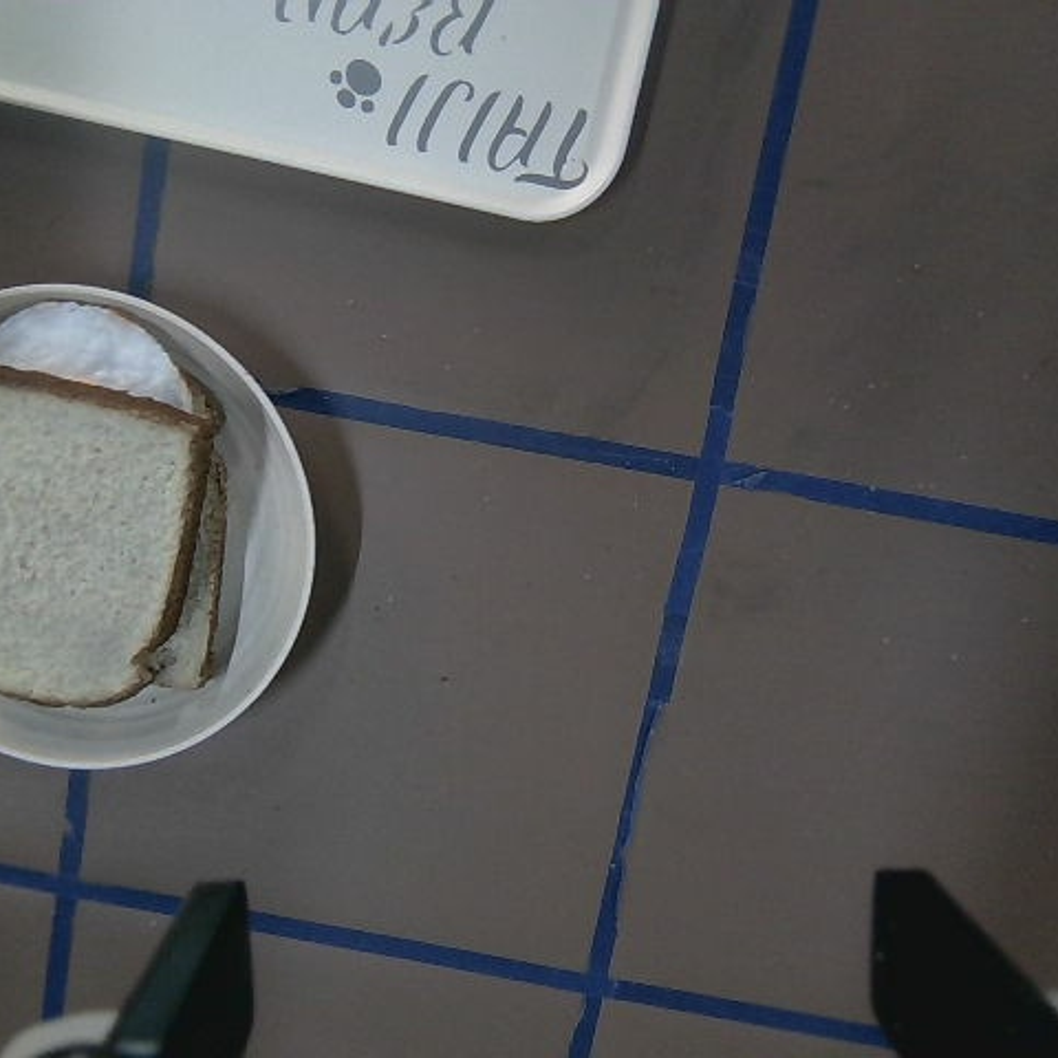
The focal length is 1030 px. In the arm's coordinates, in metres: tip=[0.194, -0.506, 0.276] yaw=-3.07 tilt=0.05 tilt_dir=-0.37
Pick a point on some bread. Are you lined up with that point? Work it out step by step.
Bread: pixel (65, 486)
Where the gripper would land: (536, 604)
Error right in the picture: about -0.180 m
Error up in the picture: about 0.057 m
Picture right, in the arm's axes = (cos(yaw), sin(yaw)) = (cos(-3.07), sin(-3.07)) = (-0.997, -0.072)
Picture up, in the arm's axes = (-sin(yaw), cos(yaw)) = (0.072, -0.997)
Move = error right * picture right + error up * picture up = -0.180 * (-0.997, -0.072) + 0.057 * (0.072, -0.997) = (0.184, -0.044) m
New position = tip + move = (0.194, -0.506) + (0.184, -0.044) = (0.378, -0.550) m
Length of the move = sqrt(0.184^2 + (-0.044)^2) = 0.189 m
Lined up (within 0.02 m)? 0.189 >= 0.02, so no
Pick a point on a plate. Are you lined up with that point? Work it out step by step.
Plate: pixel (270, 549)
Where the gripper would land: (536, 604)
Error right in the picture: about -0.110 m
Error up in the picture: about 0.027 m
Picture right, in the arm's axes = (cos(yaw), sin(yaw)) = (cos(-3.07), sin(-3.07)) = (-0.997, -0.072)
Picture up, in the arm's axes = (-sin(yaw), cos(yaw)) = (0.072, -0.997)
Move = error right * picture right + error up * picture up = -0.110 * (-0.997, -0.072) + 0.027 * (0.072, -0.997) = (0.112, -0.019) m
New position = tip + move = (0.194, -0.506) + (0.112, -0.019) = (0.306, -0.525) m
Length of the move = sqrt(0.112^2 + (-0.019)^2) = 0.114 m
Lined up (within 0.02 m)? 0.114 >= 0.02, so no
